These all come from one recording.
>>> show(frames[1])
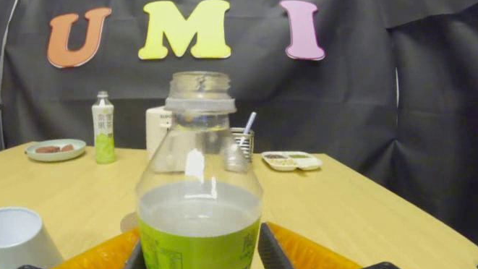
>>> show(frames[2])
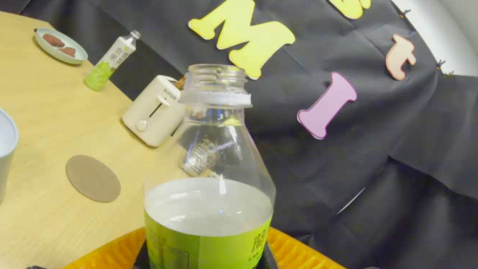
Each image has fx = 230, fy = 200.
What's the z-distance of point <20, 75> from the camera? 31.2 centimetres
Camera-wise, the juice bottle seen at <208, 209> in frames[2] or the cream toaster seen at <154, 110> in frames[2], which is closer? the juice bottle
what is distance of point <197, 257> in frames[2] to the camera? 8.2 centimetres
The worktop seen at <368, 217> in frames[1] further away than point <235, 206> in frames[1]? yes
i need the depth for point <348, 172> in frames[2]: 97.5 centimetres
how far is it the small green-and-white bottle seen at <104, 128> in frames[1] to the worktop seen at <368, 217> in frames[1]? 63.7 centimetres
